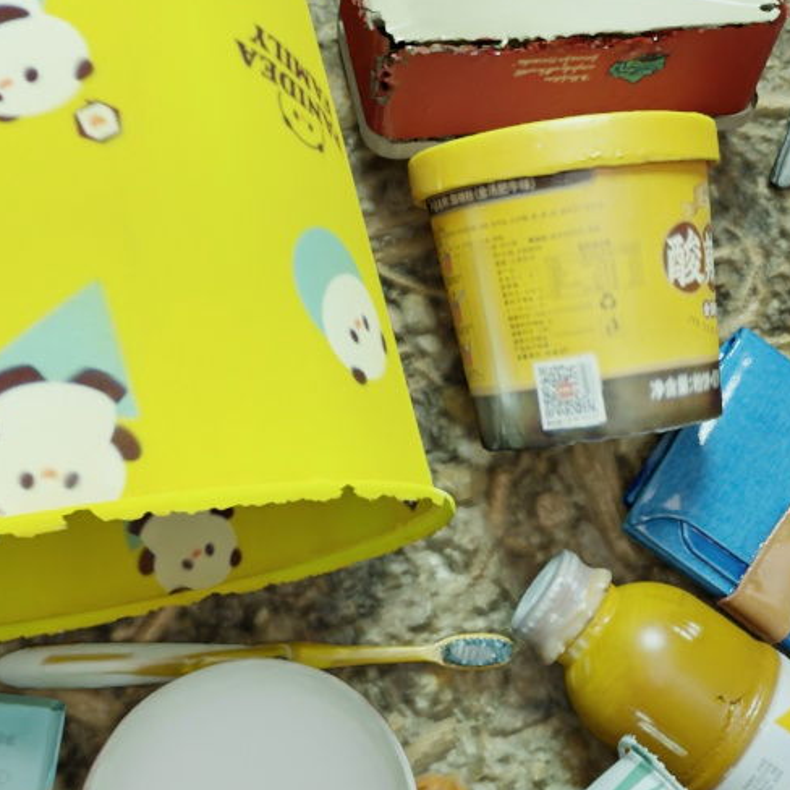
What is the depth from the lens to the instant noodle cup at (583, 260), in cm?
56.5
